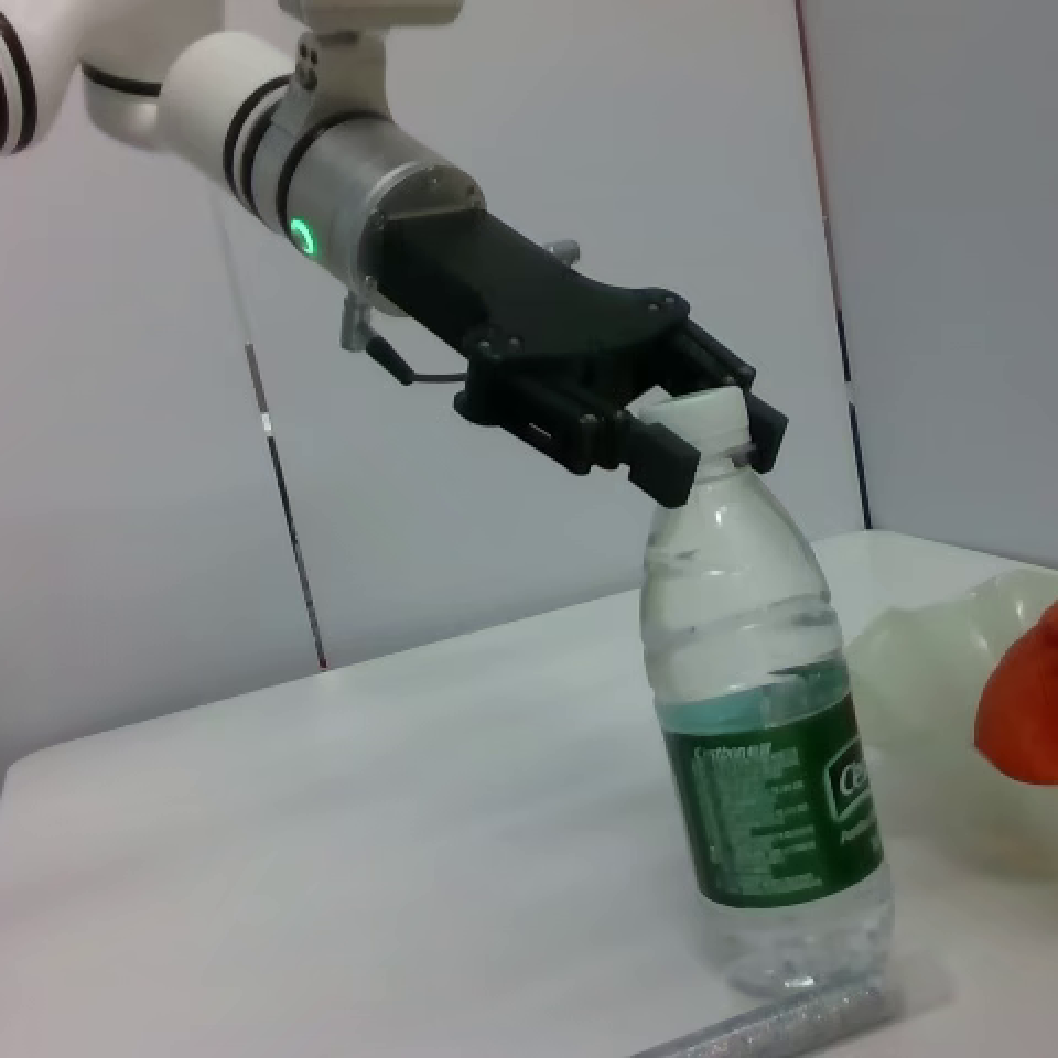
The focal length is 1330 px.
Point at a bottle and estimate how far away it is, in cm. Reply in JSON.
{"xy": [741, 638], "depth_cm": 38.6}
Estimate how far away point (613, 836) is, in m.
0.544
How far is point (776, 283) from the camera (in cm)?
94.5
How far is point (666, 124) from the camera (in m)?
0.903
